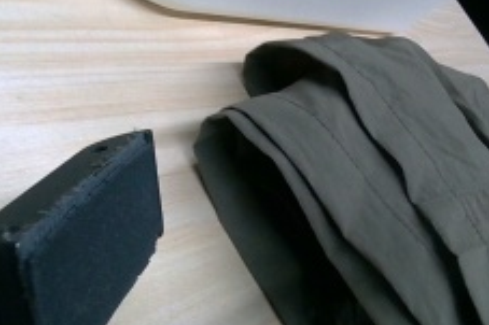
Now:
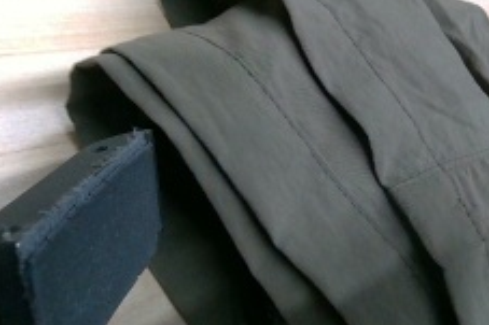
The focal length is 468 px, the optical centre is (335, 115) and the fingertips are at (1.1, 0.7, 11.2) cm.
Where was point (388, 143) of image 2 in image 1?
[415, 174]
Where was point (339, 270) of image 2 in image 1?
[387, 254]
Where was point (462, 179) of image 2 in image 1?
[468, 202]
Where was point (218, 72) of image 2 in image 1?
[302, 123]
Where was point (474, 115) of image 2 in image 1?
[476, 159]
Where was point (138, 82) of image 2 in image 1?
[254, 129]
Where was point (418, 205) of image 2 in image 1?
[438, 216]
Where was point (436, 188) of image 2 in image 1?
[450, 206]
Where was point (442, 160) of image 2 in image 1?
[454, 188]
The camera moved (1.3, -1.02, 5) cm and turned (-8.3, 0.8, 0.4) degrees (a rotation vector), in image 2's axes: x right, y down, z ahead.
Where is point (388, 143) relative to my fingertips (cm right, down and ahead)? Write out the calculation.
In image 1: (415, 174)
Lens distortion: small
Without the rotation = (415, 174) rotated by (8.3, -0.8, -0.4) degrees = (408, 105)
Disparity in y = 105 − 143 = -38 px
Pixels from centre = 105 − 115 = -10 px
Depth = (focal length × move down − pixels from centre × move ahead) ÷ disparity = (468 × (-1.02) − (-10) × 5) ÷ (-38) = (-477.36 − (-50)) ÷ (-38) = -427.36 ÷ (-38) = 11.2 cm
Right of the camera = (x − centre x) × depth ÷ focal length = (388 − 335) × 11.2 ÷ 468 = 1.3 cm
Down from the camera = (y − centre y) × depth ÷ focal length = (143 − 115) × 11.2 ÷ 468 = 0.7 cm
From the fingertips = (right, down, depth) − fingertips = (1.3, 0.7, 11.2) − (1.1, 0.7, 11.2) = (0.2, 0.0, 0.0) cm
Between the fingers? yes
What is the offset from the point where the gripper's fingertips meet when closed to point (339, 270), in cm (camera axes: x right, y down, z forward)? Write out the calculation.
In image 1: (387, 254)
Lens distortion: small
Without the rotation = (387, 254) rotated by (8.3, -0.8, -0.4) degrees = (380, 182)
Disparity in y = 182 − 270 = -88 px
Pixels from centre = 182 − 115 = 67 px
Depth = (focal length × move down − pixels from centre × move ahead) ÷ disparity = (468 × (-1.02) − 67 × 5) ÷ (-88) = (-477.36 − 335) ÷ (-88) = -812.36 ÷ (-88) = 9.2 cm
Right of the camera = (x − centre x) × depth ÷ focal length = (339 − 335) × 9.2 ÷ 468 = 0.1 cm
Down from the camera = (y − centre y) × depth ÷ focal length = (270 − 115) × 9.2 ÷ 468 = 3.0 cm
From the fingertips = (right, down, depth) − fingertips = (0.1, 3.0, 9.2) − (1.1, 0.7, 11.2) = (-1.0, 2.3, -2.0) cm
Between the fingers? maybe
